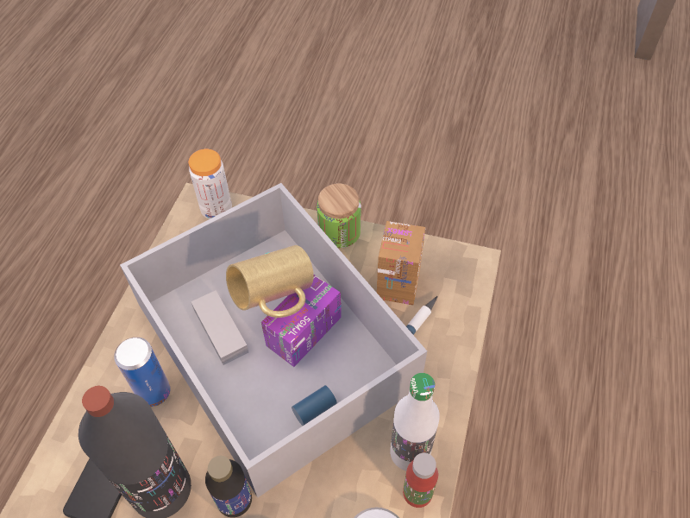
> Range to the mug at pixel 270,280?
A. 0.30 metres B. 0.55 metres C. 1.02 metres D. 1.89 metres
C. 1.02 metres
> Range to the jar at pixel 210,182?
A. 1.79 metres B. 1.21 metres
B. 1.21 metres
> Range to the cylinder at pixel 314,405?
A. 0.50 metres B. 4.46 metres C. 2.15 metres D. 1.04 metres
D. 1.04 metres
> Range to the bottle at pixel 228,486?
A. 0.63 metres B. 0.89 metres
B. 0.89 metres
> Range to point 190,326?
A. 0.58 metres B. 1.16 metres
B. 1.16 metres
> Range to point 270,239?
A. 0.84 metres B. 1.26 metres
B. 1.26 metres
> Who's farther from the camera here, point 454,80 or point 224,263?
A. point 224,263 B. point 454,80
B. point 454,80
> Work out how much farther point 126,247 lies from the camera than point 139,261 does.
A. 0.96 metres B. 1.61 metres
A. 0.96 metres
